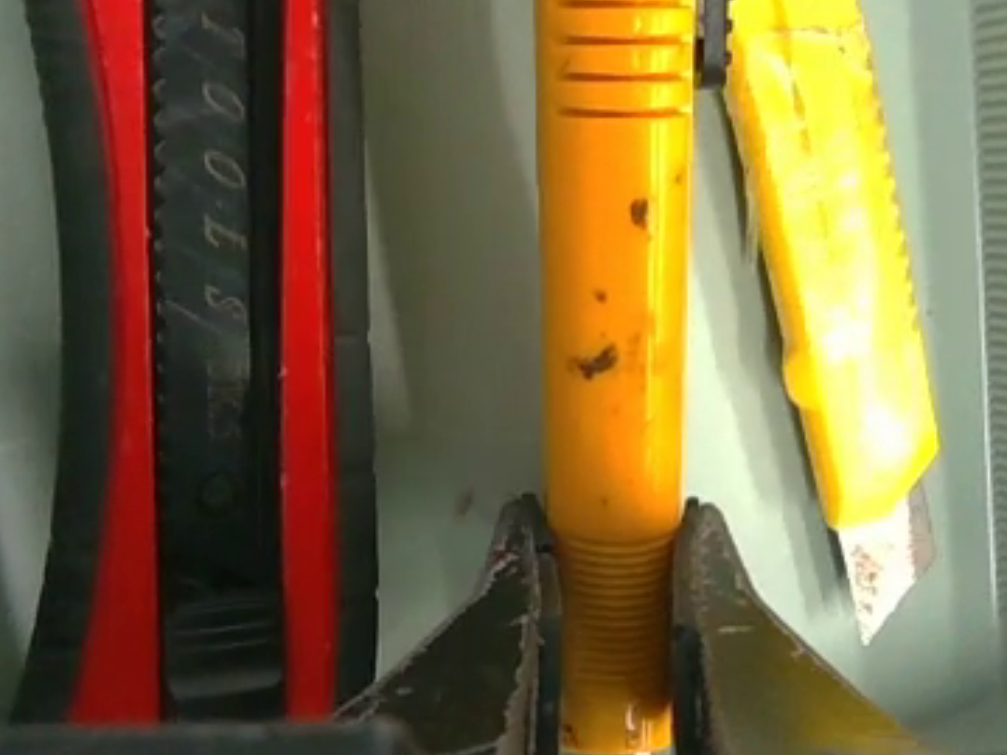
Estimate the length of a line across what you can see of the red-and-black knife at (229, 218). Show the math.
Actual size ≈ 3.1 cm
Endpoints: (57, 218), (363, 218)
Apparent size = 363 - 57 = 306 px
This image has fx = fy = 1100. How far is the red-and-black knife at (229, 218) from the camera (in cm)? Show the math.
Distance = focal length × actual size / apparent size = 1100 × 3.1 / 306 = 11.1 cm
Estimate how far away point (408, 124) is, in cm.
13.6
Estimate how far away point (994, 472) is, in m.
0.197
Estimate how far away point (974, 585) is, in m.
0.198
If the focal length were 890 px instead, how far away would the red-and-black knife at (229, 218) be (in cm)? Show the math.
Distance = focal length × actual size / apparent size = 890 × 3.1 / 306 = 9.0 cm
